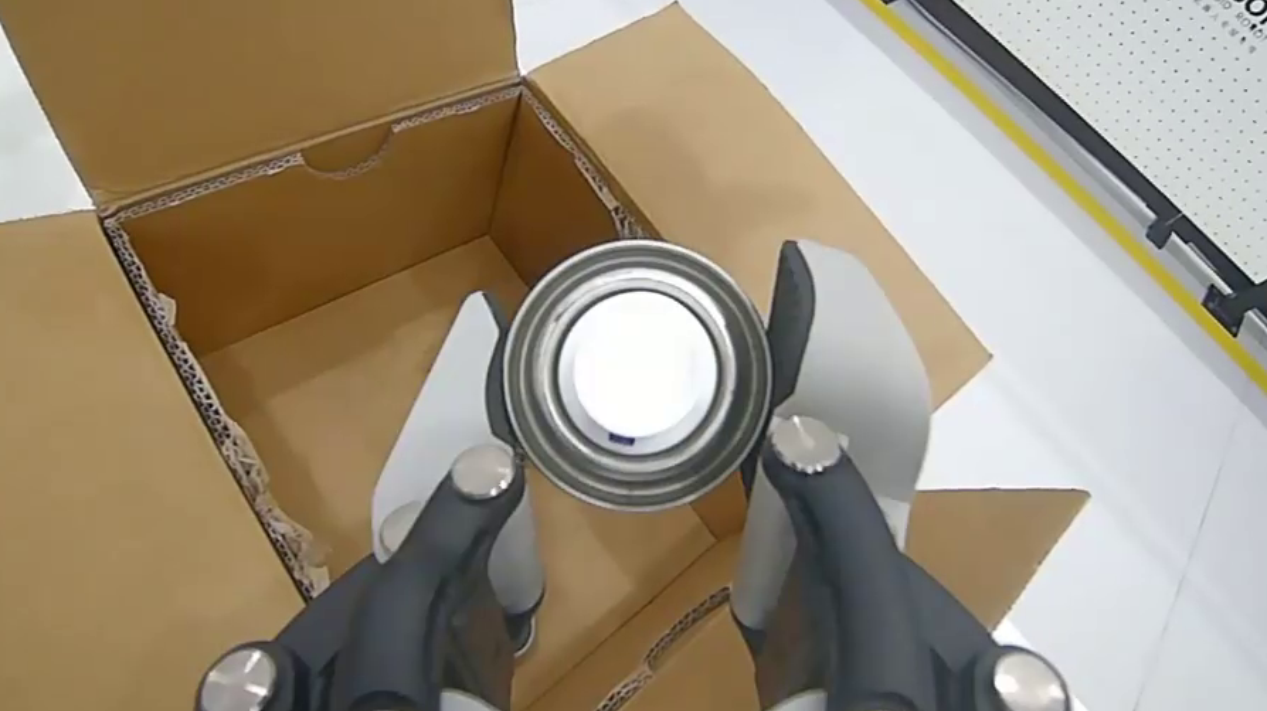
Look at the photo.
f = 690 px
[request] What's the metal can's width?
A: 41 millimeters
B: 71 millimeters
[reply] A
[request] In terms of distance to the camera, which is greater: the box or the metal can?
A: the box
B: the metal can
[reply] A
